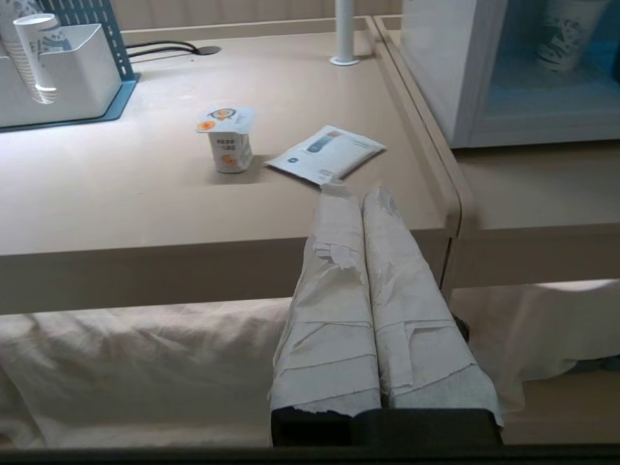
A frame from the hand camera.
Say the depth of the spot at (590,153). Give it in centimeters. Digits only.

50.5

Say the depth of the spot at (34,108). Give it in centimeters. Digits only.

63.3

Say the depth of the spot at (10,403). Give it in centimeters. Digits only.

77.9

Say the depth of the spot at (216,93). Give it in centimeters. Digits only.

70.7

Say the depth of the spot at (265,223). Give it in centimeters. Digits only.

43.9

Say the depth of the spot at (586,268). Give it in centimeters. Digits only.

46.2

